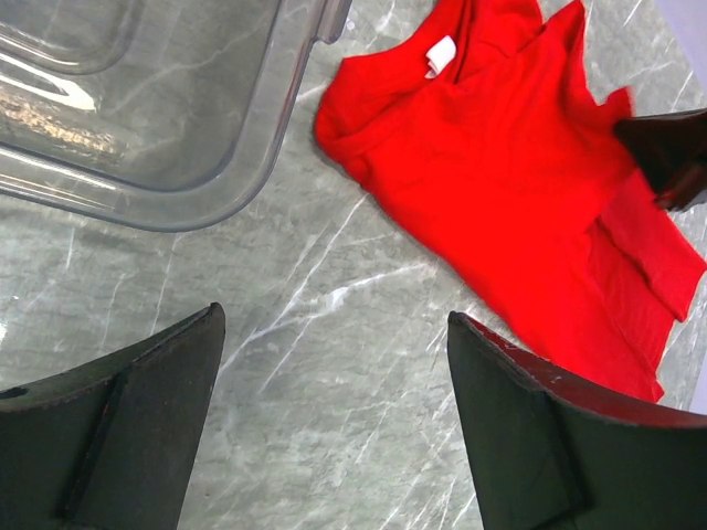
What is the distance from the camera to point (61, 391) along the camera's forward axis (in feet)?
0.252

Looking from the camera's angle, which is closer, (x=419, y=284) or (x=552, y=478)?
(x=552, y=478)

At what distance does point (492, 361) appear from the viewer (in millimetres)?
102

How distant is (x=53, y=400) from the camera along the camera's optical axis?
7.1cm

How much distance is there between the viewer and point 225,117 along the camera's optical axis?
0.245 meters

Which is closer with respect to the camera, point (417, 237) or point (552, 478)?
point (552, 478)

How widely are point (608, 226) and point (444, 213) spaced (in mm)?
242

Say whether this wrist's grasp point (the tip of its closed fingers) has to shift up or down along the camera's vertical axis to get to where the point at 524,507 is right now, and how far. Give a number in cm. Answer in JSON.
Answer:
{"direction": "down", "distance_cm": 2.9}

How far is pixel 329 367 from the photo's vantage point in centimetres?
30.3

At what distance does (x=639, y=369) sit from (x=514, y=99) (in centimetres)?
41.8

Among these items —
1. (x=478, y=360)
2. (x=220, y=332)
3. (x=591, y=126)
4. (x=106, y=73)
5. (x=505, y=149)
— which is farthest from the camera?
(x=591, y=126)

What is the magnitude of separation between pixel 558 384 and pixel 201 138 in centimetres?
21.9

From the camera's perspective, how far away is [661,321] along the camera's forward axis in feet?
1.918

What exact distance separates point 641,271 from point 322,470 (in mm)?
456

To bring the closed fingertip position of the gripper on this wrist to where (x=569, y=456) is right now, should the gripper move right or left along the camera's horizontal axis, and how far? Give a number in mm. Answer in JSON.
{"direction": "right", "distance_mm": 39}

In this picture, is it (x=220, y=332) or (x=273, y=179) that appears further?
(x=273, y=179)

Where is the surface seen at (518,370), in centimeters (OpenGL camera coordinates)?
(3.6, -2.2, -9.3)

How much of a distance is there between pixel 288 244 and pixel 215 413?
0.370 feet

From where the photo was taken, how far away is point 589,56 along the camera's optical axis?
1.401 ft

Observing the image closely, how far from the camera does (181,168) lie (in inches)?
9.24

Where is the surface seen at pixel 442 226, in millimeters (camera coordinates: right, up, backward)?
(69, 31, -330)

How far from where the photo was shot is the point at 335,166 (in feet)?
0.941

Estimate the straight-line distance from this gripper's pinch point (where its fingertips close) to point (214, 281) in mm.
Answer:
127

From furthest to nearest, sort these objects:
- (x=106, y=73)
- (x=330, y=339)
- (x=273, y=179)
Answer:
(x=330, y=339) → (x=273, y=179) → (x=106, y=73)

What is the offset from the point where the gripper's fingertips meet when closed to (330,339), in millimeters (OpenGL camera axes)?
(-9, -32, -151)

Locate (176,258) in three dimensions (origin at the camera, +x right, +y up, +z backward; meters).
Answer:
(-0.098, 0.005, -0.239)

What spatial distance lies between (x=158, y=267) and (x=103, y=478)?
17.1 centimetres
